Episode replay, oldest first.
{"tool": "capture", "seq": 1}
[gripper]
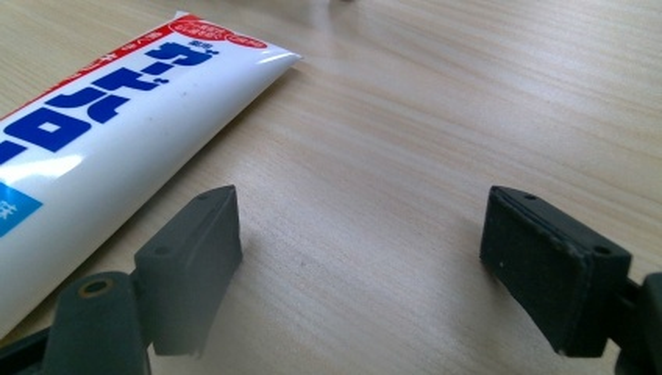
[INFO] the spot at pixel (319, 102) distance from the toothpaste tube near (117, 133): 7.1 cm
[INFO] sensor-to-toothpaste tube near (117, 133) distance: 9.2 cm
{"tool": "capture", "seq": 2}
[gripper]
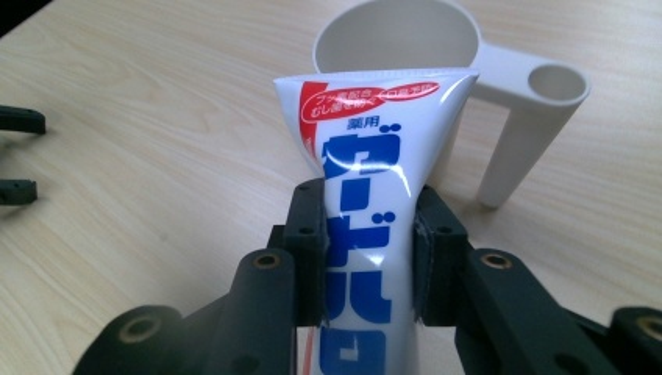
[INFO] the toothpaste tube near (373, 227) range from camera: 8.7 cm
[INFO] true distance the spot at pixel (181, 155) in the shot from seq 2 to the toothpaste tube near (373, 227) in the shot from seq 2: 23.2 cm
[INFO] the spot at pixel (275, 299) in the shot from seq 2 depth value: 6.0 cm
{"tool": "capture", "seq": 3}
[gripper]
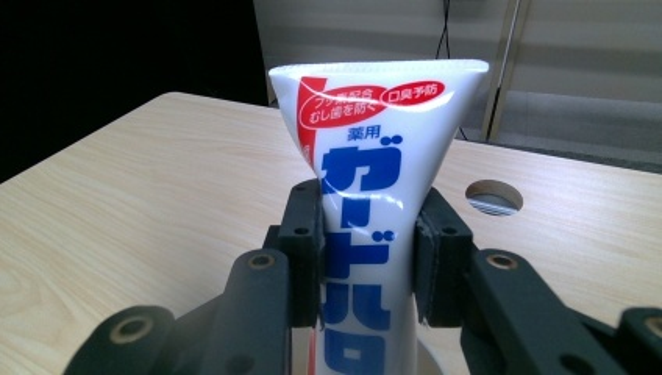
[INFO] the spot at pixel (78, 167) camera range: 43.7 cm
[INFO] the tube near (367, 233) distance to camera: 8.6 cm
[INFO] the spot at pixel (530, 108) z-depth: 129.0 cm
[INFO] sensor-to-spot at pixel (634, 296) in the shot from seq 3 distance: 23.1 cm
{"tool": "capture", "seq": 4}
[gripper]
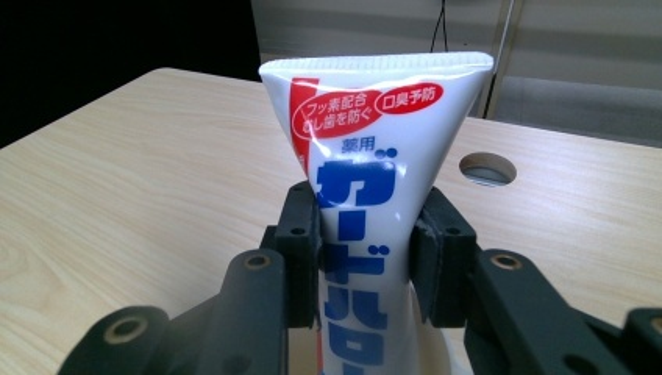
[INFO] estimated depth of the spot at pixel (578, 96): 121.5 cm
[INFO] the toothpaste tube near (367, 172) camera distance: 8.5 cm
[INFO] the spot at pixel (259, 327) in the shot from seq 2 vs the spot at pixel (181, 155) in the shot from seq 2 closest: the spot at pixel (259, 327) in the shot from seq 2
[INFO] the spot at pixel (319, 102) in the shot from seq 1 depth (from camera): 13.5 cm
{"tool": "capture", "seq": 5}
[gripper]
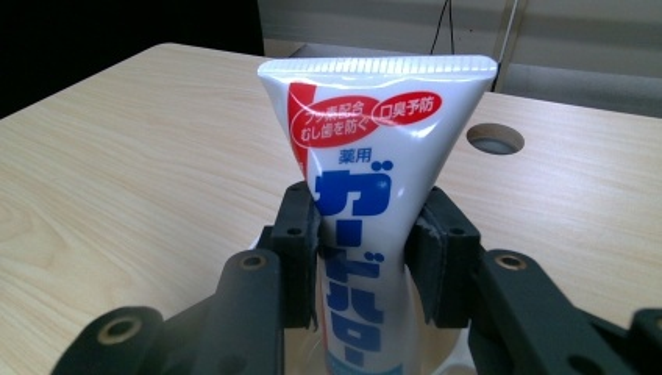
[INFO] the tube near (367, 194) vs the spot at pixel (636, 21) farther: the spot at pixel (636, 21)
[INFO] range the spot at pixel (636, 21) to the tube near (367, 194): 140.6 cm
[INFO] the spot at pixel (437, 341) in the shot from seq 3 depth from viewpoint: 22.4 cm
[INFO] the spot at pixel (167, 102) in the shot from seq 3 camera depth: 56.1 cm
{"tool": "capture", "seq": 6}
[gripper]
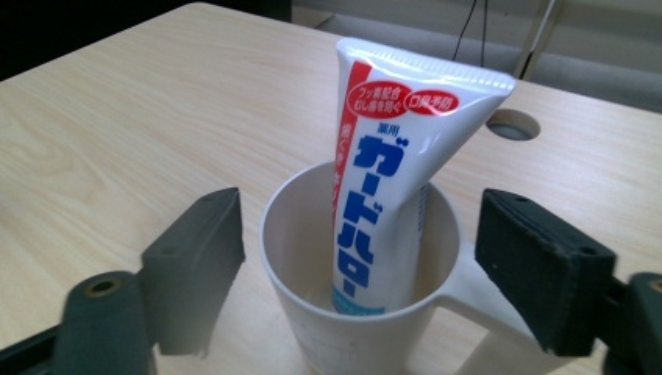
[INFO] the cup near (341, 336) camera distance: 11.5 cm
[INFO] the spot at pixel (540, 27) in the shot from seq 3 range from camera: 110.1 cm
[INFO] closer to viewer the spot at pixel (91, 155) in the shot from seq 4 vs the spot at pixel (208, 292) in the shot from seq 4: the spot at pixel (208, 292) in the shot from seq 4
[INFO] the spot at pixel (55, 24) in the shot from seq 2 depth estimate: 42.0 cm
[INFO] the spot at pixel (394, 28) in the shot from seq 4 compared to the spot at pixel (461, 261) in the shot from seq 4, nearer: the spot at pixel (461, 261) in the shot from seq 4
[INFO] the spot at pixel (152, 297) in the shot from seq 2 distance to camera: 21.7 cm
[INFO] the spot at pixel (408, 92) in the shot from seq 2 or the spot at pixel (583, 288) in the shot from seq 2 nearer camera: the spot at pixel (408, 92) in the shot from seq 2
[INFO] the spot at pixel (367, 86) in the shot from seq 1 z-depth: 13.9 cm
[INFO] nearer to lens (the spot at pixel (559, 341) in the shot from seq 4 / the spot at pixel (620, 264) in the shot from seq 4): the spot at pixel (559, 341) in the shot from seq 4
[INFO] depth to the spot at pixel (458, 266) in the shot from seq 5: 7.5 cm
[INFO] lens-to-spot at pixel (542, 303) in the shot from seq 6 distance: 7.1 cm
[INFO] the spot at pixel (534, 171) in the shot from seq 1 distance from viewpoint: 11.9 cm
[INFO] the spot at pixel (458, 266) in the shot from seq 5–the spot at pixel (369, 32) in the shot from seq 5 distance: 149.5 cm
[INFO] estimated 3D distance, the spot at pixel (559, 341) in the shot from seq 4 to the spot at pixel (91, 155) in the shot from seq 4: 47.2 cm
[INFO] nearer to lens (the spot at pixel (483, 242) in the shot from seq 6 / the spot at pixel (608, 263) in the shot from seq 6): the spot at pixel (608, 263) in the shot from seq 6
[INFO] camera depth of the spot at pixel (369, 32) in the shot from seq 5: 140.8 cm
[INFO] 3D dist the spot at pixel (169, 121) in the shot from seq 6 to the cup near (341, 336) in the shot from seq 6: 31.0 cm
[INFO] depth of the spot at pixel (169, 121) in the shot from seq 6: 34.7 cm
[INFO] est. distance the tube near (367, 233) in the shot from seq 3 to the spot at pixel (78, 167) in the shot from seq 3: 48.8 cm
